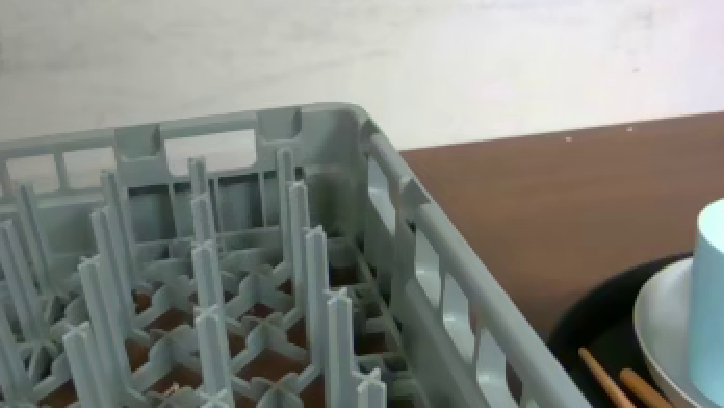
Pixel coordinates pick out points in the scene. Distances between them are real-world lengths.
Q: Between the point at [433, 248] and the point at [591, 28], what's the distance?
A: 40.7 cm
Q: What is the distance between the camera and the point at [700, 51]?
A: 69.3 cm
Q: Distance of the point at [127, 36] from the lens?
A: 56.2 cm
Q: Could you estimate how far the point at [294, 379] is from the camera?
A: 34.2 cm
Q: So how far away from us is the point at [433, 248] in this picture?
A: 33.2 cm
